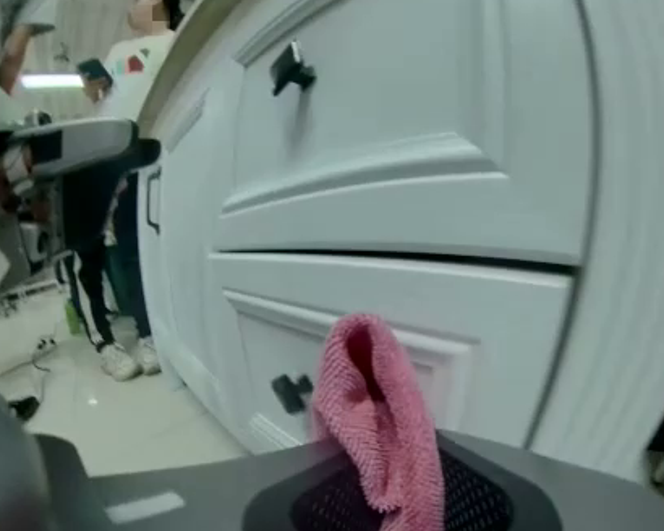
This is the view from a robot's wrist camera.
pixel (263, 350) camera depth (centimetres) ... 21
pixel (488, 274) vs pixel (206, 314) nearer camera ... pixel (488, 274)
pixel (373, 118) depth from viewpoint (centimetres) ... 12
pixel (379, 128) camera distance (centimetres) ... 11
